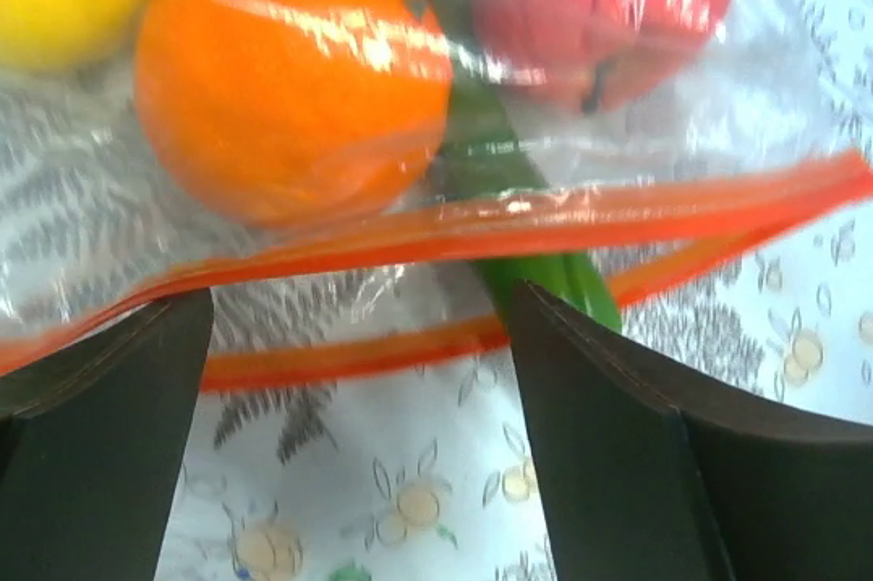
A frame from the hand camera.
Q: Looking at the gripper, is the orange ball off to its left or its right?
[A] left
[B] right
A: [A]
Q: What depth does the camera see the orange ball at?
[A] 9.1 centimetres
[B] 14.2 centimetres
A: [B]
